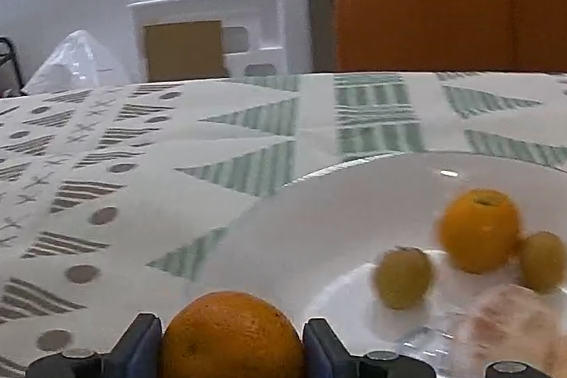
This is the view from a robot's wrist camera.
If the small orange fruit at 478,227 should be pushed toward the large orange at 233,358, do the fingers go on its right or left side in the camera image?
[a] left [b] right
b
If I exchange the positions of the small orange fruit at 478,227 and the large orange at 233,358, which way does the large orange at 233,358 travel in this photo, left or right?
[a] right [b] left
a
